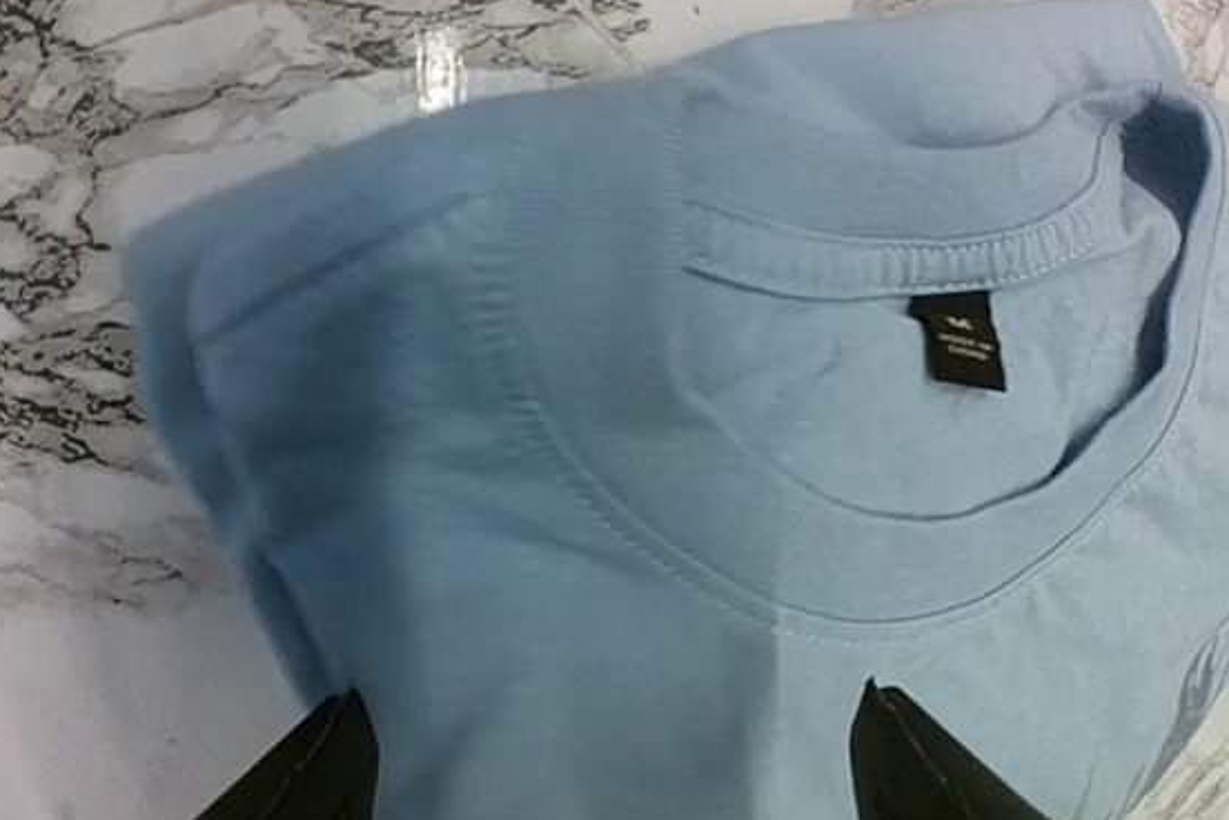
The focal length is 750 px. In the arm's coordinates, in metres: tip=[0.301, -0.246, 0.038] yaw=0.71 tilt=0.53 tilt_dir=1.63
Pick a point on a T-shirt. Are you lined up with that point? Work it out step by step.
T-shirt: pixel (620, 420)
Where the gripper would land: (561, 664)
Error right in the image: about 0.011 m
Error up in the image: about 0.041 m
Image right, in the arm's axes = (cos(yaw), sin(yaw)) = (cos(0.71), sin(0.71)) = (0.758, 0.652)
Image up, in the arm's axes = (-sin(yaw), cos(yaw)) = (-0.652, 0.758)
Move = error right * image right + error up * image up = 0.011 * (0.758, 0.652) + 0.041 * (-0.652, 0.758) = (-0.018, 0.038) m
Target = tip + move = (0.301, -0.246) + (-0.018, 0.038) = (0.283, -0.208) m
Length of the move = sqrt((-0.018)^2 + 0.038^2) = 0.042 m
Lined up (within 0.02 m)? 0.042 >= 0.02, so no
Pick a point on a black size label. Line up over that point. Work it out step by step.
Black size label: pixel (965, 353)
Where the gripper would land: (561, 664)
Error right in the image: about 0.083 m
Error up in the image: about 0.050 m
Image right, in the arm's axes = (cos(yaw), sin(yaw)) = (cos(0.71), sin(0.71)) = (0.758, 0.652)
Image up, in the arm's axes = (-sin(yaw), cos(yaw)) = (-0.652, 0.758)
Move = error right * image right + error up * image up = 0.083 * (0.758, 0.652) + 0.050 * (-0.652, 0.758) = (0.030, 0.092) m
Target = tip + move = (0.301, -0.246) + (0.030, 0.092) = (0.331, -0.154) m
Length of the move = sqrt(0.030^2 + 0.092^2) = 0.097 m
Lined up to begin with (within 0.02 m)? 0.097 >= 0.02, so no
